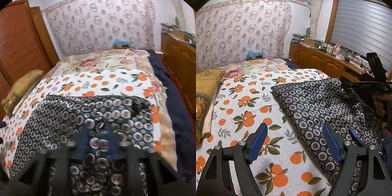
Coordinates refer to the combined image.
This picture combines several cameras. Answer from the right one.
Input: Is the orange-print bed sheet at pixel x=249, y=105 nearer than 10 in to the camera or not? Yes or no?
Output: Yes
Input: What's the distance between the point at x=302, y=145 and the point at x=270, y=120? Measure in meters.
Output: Approximately 0.087 m
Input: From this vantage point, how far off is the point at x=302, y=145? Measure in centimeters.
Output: Approximately 16.6 cm
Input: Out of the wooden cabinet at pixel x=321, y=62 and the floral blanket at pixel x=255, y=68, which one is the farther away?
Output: The wooden cabinet
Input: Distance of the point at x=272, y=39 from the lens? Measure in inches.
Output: Approximately 67.1 in
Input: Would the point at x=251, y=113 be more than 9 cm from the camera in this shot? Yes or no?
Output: Yes
